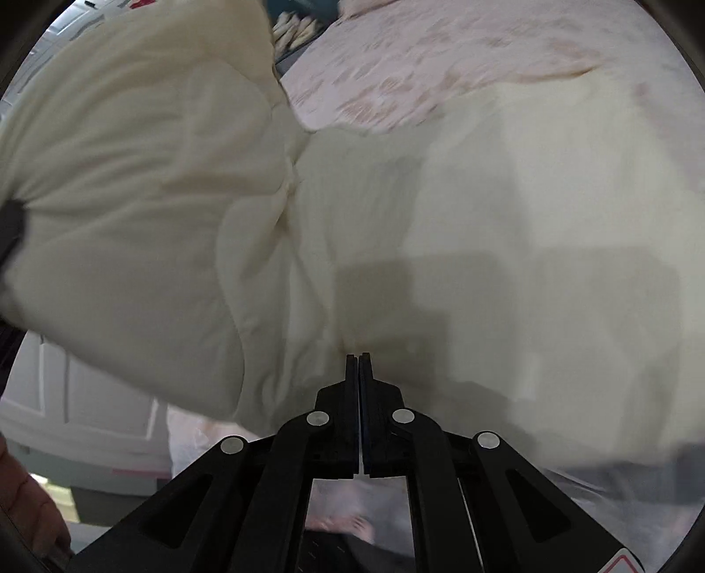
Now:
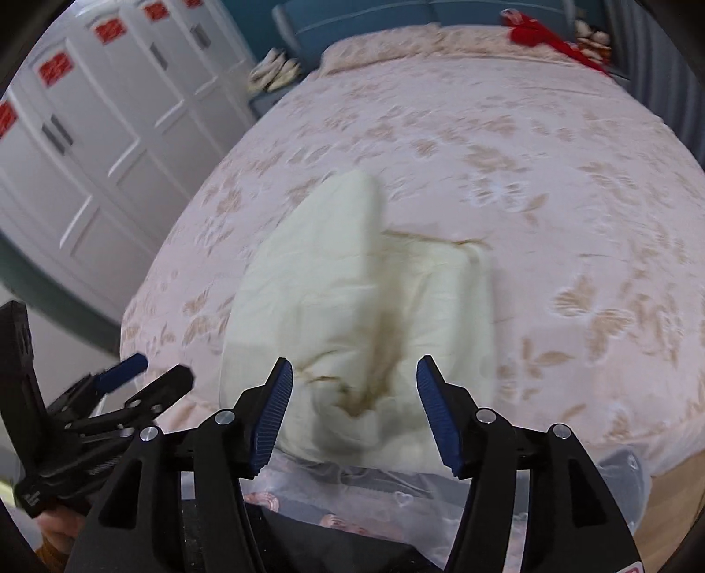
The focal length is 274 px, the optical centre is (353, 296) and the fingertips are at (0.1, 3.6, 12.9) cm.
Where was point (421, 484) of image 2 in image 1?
[607, 481]
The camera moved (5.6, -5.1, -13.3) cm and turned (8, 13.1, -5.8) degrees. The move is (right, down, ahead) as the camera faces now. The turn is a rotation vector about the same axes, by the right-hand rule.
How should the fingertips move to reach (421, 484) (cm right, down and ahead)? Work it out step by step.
In image 1: (607, 481)
Lens distortion: too large to triangulate
Depth by eye ≈ 22.8 cm
Right of the camera ≈ 7.0 cm
Down from the camera ≈ 19.4 cm
Offset = (right, down, depth) - fingertips = (7.0, 19.4, 22.8) - (0.1, 3.6, 12.9) = (6.9, 15.8, 9.9) cm
Between the fingers? no
